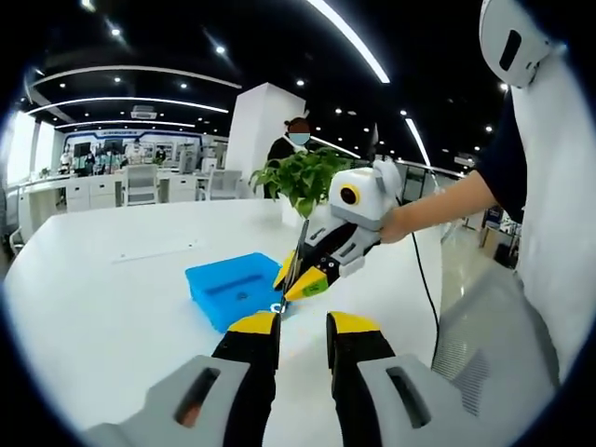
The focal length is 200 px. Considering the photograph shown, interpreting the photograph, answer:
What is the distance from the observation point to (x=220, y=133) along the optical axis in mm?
5389

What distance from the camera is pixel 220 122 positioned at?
501.0 centimetres

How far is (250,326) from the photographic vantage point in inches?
3.52

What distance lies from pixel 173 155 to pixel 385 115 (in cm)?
574.0

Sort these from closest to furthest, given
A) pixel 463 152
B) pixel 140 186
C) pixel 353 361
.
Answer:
pixel 353 361 → pixel 140 186 → pixel 463 152

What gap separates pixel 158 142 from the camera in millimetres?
4207

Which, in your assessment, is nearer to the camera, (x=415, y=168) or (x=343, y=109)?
(x=343, y=109)

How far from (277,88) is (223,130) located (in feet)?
10.40

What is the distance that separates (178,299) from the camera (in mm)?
273

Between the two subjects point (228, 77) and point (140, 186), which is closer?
point (140, 186)

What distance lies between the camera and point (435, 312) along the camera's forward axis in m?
0.32

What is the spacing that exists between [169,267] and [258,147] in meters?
3.18

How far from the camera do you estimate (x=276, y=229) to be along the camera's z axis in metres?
0.75

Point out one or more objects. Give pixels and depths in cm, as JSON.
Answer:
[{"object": "tweezers", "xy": [296, 262], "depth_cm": 22.1}]

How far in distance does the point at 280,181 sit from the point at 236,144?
10.812ft

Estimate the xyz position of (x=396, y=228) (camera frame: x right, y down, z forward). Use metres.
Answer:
(0.136, 0.006, 0.262)

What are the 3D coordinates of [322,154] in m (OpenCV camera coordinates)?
(0.085, -0.289, 0.776)

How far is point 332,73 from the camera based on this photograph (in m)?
2.60
